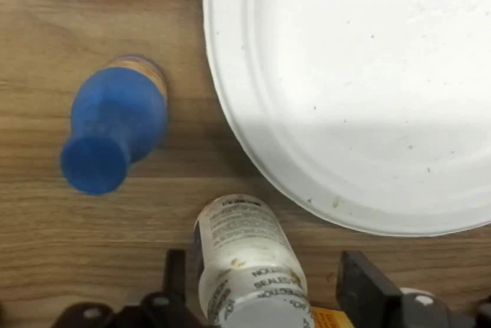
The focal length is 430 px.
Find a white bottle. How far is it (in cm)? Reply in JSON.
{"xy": [252, 248], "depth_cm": 17.3}
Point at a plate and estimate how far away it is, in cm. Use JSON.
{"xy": [395, 118], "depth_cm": 21.2}
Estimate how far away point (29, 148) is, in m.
0.216
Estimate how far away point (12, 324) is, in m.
0.262
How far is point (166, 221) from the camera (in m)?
0.235
